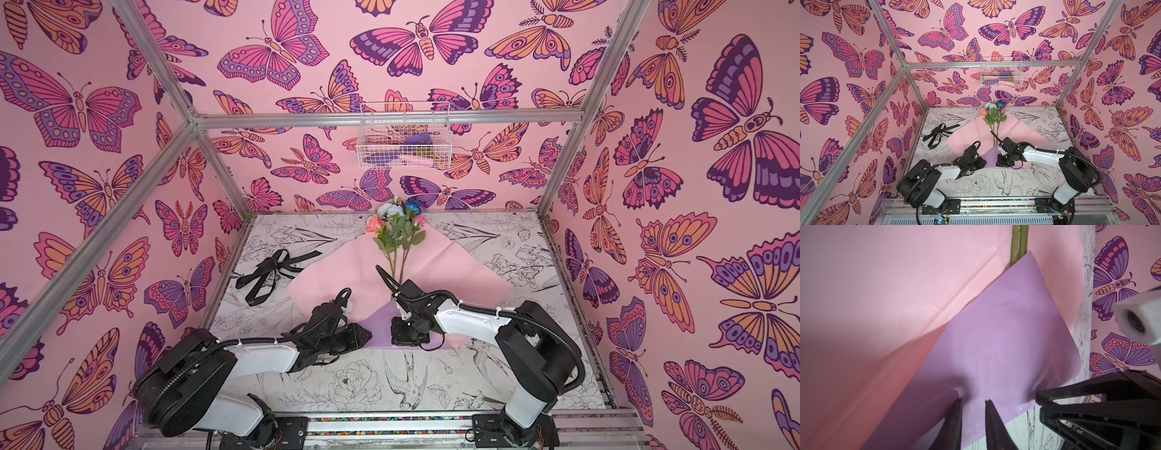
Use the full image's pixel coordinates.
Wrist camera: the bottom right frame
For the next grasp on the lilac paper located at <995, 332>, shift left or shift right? Right, as far as I can tell.
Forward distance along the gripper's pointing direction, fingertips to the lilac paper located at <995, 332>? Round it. 0.04 m forward.
